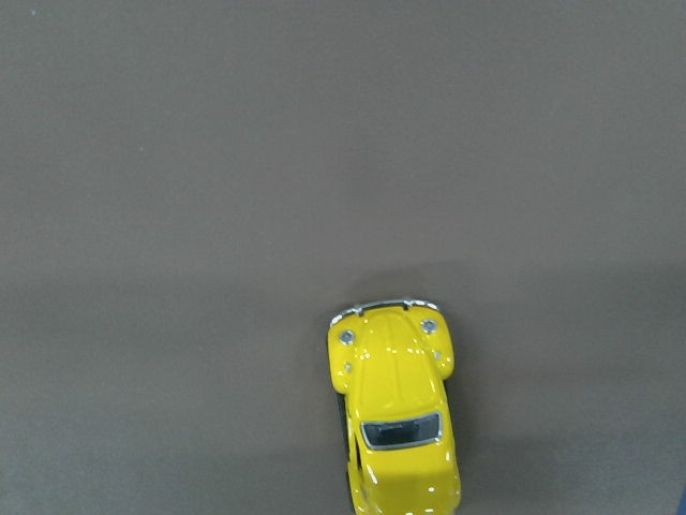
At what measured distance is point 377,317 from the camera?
194 millimetres

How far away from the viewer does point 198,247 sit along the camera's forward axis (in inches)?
7.65

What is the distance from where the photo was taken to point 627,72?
0.18m

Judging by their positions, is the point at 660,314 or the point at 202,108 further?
the point at 660,314

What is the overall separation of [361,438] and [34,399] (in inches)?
5.53

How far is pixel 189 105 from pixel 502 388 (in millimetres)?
176

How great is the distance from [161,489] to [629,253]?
232 mm

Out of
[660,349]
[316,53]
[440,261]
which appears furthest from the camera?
[660,349]

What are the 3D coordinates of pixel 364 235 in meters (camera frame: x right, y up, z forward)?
(0.009, 0.010, 0.197)

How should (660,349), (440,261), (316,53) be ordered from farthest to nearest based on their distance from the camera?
1. (660,349)
2. (440,261)
3. (316,53)

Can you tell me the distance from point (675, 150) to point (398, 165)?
0.11m

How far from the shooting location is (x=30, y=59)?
16.9 cm

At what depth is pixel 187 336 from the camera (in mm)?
206

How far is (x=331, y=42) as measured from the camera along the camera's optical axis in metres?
0.17

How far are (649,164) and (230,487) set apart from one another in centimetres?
22.8

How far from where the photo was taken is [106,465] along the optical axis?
0.22m

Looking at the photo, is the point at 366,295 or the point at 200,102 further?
the point at 366,295

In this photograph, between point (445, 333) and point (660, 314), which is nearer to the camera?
point (445, 333)

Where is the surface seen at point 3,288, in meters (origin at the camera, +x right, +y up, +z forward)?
(-0.133, -0.011, 0.194)

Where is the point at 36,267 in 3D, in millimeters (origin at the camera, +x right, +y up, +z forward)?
(-119, -3, 192)

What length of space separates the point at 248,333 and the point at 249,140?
79 millimetres

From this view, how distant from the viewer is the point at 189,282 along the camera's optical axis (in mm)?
199

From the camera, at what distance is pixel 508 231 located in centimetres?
20.0
